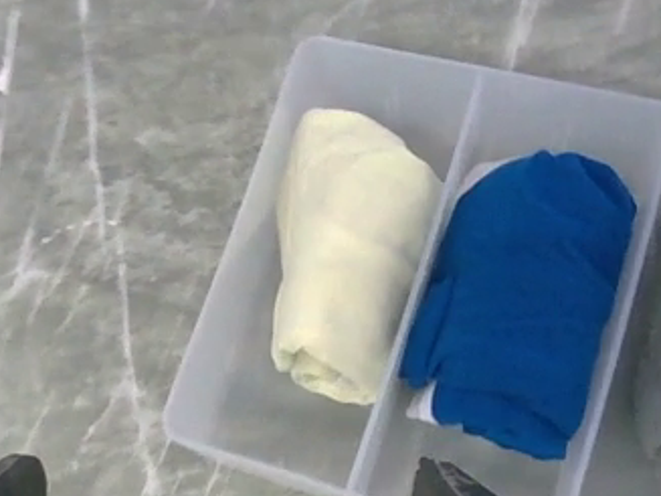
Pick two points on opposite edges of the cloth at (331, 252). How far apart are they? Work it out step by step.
True span ≈ 5.3 cm
Opposite edges: (280, 238), (413, 275)
Span in pixels = √((413 - 280)² + (275 - 238)²) = 138 px
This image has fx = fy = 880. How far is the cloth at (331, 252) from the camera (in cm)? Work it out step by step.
Depth = focal length × true span / span in pixels = 880 × 5.3 / 138 = 33.8 cm
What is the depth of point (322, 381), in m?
0.351
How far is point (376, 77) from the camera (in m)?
0.349
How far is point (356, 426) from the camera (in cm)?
36.5
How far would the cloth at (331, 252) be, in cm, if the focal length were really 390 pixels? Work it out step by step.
Depth = focal length × true span / span in pixels = 390 × 5.3 / 138 = 15.0 cm
